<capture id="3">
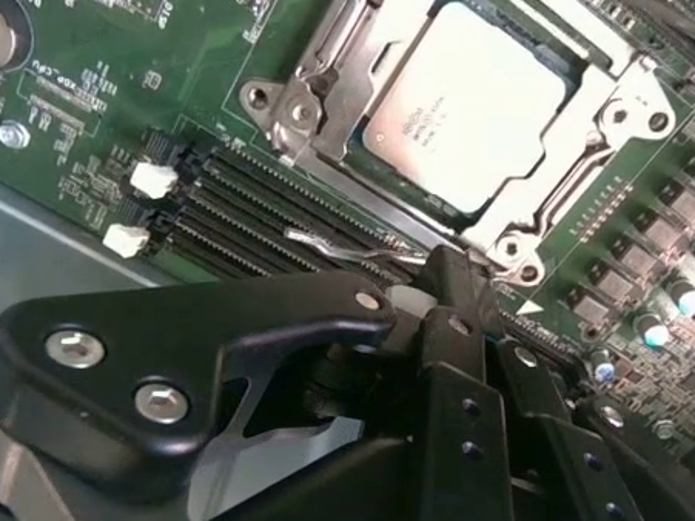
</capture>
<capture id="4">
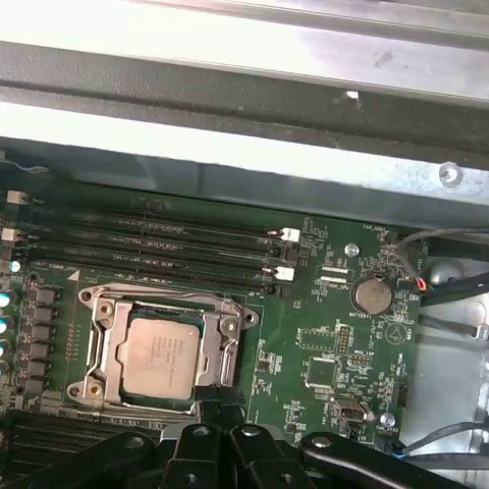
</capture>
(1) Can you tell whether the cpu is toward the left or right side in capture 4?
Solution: left
